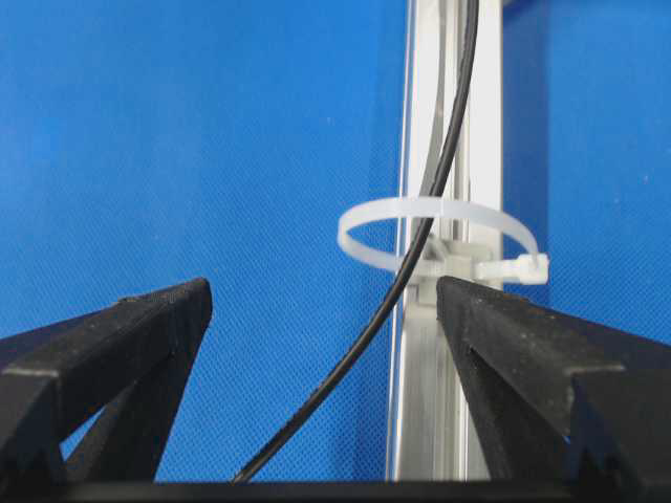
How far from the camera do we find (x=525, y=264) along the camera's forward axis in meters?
0.184

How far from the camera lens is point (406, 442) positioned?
7.28 inches

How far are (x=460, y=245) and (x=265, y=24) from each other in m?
0.127

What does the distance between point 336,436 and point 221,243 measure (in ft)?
0.244

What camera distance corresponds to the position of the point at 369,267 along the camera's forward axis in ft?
0.745

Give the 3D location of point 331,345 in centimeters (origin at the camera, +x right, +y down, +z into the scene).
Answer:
(0.0, 2.7, 21.8)

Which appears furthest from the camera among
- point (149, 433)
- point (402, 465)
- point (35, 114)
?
point (35, 114)

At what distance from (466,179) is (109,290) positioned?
0.399ft

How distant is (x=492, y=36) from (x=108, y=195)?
143 millimetres

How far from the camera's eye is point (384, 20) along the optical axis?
26.0 cm

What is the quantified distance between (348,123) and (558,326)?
0.515 ft

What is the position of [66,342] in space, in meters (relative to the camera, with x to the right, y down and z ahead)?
(-0.037, 0.011, 0.096)

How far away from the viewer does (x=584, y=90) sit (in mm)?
248

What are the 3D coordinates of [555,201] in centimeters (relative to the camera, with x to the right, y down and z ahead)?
(7.7, -2.0, 23.4)

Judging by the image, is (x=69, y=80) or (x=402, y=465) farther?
(x=69, y=80)

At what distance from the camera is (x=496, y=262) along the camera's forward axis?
0.188 meters

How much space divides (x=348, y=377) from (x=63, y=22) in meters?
0.177

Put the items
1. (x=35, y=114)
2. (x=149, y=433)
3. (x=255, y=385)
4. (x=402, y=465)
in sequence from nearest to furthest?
(x=149, y=433)
(x=402, y=465)
(x=255, y=385)
(x=35, y=114)

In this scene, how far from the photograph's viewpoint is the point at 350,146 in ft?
0.796

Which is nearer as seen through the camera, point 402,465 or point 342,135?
point 402,465

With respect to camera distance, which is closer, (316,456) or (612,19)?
(316,456)

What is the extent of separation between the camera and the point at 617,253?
0.744 feet

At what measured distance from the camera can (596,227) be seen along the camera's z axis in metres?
0.230
